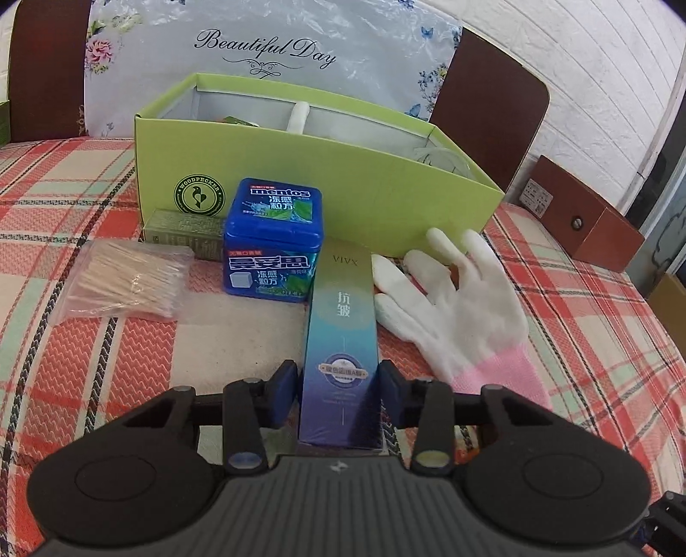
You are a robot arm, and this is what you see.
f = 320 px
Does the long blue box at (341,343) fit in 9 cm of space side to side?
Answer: yes
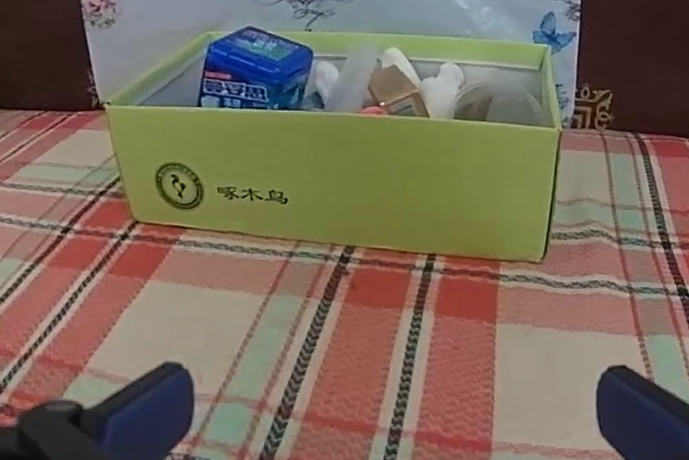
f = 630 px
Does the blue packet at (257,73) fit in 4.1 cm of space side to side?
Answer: no
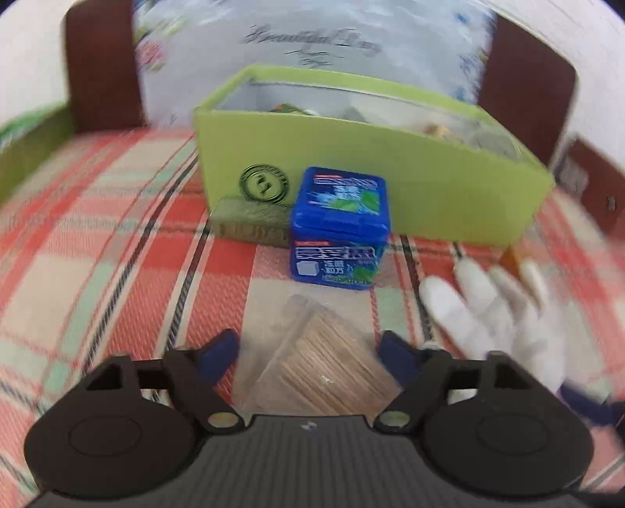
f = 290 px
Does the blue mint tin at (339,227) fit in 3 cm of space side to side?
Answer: no
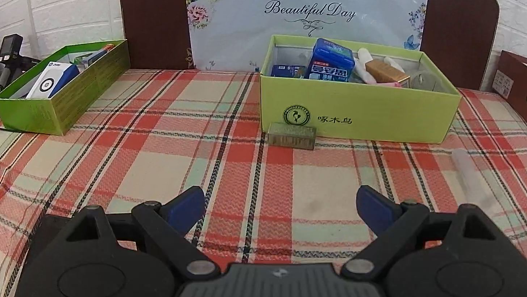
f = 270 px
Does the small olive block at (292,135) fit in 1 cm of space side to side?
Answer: no
